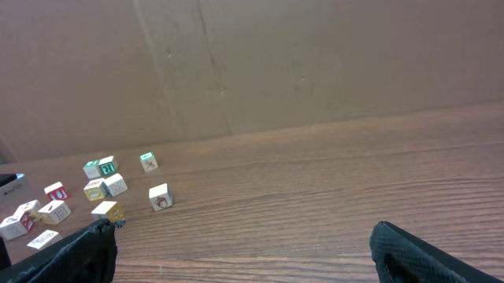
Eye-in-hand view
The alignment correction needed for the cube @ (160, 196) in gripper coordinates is 14.8 cm to the left and 18.5 cm down.
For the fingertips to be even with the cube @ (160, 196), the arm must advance 26.9 cm.
